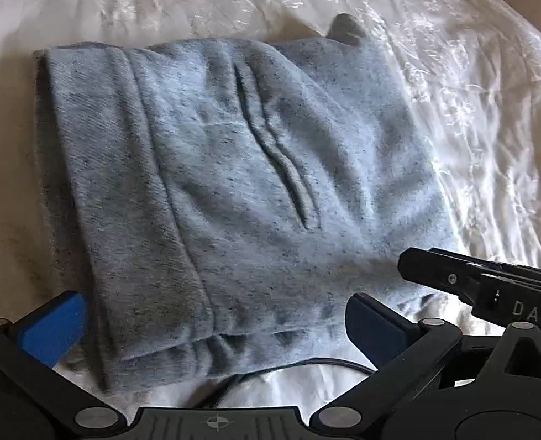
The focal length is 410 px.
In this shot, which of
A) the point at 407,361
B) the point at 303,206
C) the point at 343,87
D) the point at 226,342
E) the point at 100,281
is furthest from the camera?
the point at 343,87

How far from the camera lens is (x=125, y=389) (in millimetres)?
155

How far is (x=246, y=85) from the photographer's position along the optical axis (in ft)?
0.763

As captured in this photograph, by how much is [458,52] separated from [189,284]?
0.571 meters

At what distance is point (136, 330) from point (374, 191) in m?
0.185

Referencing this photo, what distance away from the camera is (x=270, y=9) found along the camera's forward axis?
34.5cm

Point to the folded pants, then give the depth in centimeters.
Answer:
(237, 187), 19.7 centimeters

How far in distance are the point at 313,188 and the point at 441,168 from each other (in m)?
0.210

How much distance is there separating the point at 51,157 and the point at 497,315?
0.736 ft

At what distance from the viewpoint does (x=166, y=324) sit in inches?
6.03

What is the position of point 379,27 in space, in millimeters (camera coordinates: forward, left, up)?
(449, -137, 229)

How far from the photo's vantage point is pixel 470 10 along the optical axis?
63.3 cm

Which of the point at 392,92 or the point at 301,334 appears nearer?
the point at 301,334

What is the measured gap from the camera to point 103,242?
153 millimetres

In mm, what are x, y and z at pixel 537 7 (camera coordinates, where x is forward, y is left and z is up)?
(1264, -1134, 841)

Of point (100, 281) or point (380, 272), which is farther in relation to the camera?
point (380, 272)

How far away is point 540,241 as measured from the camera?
17.57 inches

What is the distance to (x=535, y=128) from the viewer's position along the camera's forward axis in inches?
22.18
